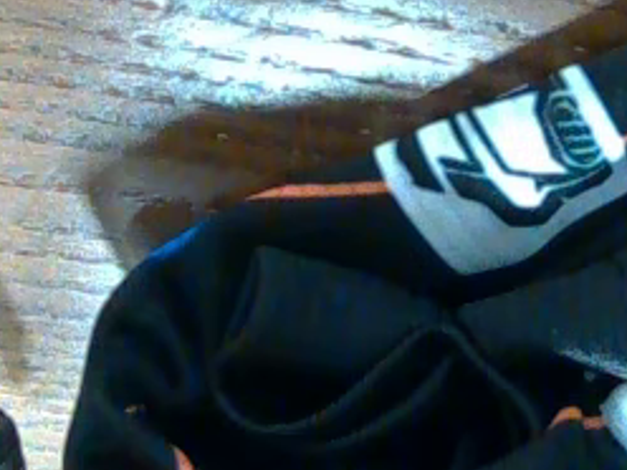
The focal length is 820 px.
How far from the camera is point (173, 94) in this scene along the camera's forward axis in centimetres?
9.2

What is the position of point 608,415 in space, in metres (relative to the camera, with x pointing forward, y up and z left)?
(0.093, -0.020, -0.033)

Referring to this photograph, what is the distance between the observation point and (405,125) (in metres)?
0.096

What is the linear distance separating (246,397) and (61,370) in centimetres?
3.5

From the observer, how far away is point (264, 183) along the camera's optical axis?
10.0 cm

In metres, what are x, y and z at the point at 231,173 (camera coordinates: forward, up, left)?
(0.099, 0.008, 0.010)

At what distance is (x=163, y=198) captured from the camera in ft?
0.333

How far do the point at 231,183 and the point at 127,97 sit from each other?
0.017 metres

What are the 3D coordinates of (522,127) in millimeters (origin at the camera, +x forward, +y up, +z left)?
(91, 12, -23)

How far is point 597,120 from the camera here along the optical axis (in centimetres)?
8.9

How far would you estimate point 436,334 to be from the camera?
0.323 ft

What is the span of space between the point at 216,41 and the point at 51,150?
24 millimetres

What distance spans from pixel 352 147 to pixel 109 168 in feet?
0.095

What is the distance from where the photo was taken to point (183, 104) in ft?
0.304

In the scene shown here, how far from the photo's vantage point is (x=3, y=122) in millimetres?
93

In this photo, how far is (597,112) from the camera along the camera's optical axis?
0.293 feet
